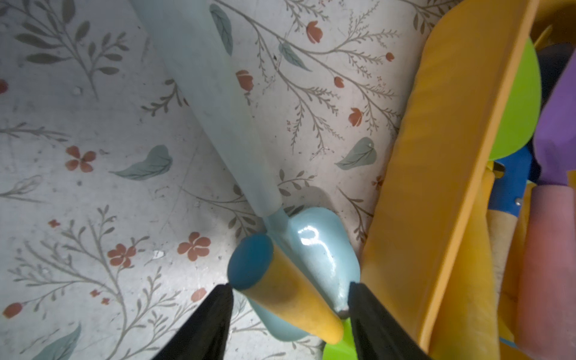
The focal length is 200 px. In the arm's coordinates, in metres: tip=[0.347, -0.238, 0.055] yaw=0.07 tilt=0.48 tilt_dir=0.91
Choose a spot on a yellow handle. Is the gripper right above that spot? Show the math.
Yellow handle: pixel (289, 295)
Where the gripper would land: (287, 293)
Offset right in the picture ~ 0.001 m
Offset up in the picture ~ 0.000 m
Picture right, in the arm's axes = (cos(yaw), sin(yaw)) = (cos(0.07), sin(0.07)) = (0.998, 0.070)
Picture up, in the arm's axes = (-sin(yaw), cos(yaw)) = (-0.070, 0.998)
Move = offset right * picture right + offset up * picture up = 0.001 * (0.998, 0.070) + 0.000 * (-0.070, 0.998) = (0.001, 0.000) m
New position = tip + move = (0.347, -0.238) + (0.001, 0.000) = (0.348, -0.238) m
Length of the move = sqrt(0.001**2 + 0.000**2) = 0.001 m
Lined up (within 0.02 m)? 0.001 < 0.02, so yes
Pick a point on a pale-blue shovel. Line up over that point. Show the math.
Pale-blue shovel: pixel (315, 249)
Where the gripper would land: (287, 293)
Offset right in the picture ~ 0.028 m
Offset up in the picture ~ 0.004 m
Picture right, in the arm's axes = (cos(yaw), sin(yaw)) = (cos(0.07), sin(0.07)) = (0.998, 0.070)
Picture up, in the arm's axes = (-sin(yaw), cos(yaw)) = (-0.070, 0.998)
Move = offset right * picture right + offset up * picture up = 0.028 * (0.998, 0.070) + 0.004 * (-0.070, 0.998) = (0.028, 0.006) m
New position = tip + move = (0.347, -0.238) + (0.028, 0.006) = (0.375, -0.232) m
Length of the move = sqrt(0.028**2 + 0.006**2) = 0.029 m
Already lined up (within 0.02 m)? 0.029 >= 0.02, so no
